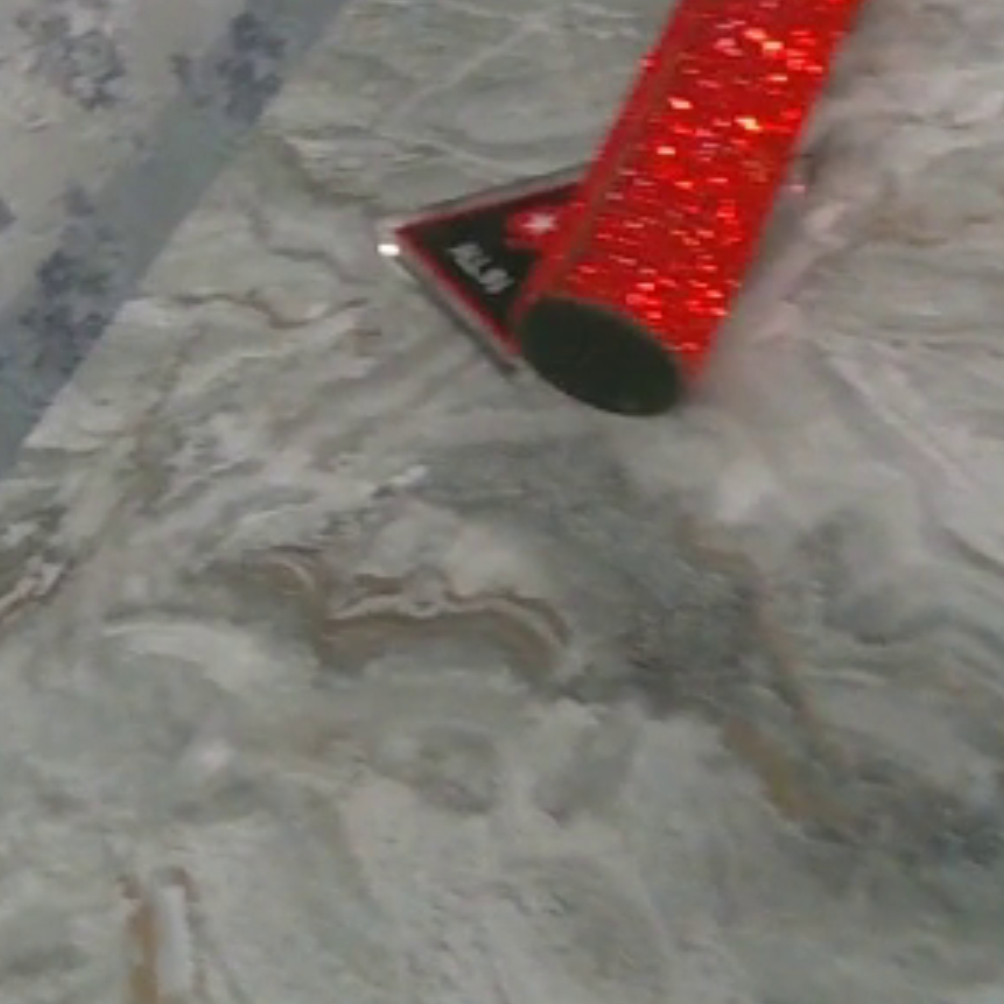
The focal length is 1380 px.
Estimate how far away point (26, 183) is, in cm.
39.9
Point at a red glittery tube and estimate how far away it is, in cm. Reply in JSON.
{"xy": [638, 274], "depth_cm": 26.8}
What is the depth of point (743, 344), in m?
0.295
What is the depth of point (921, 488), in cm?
26.0
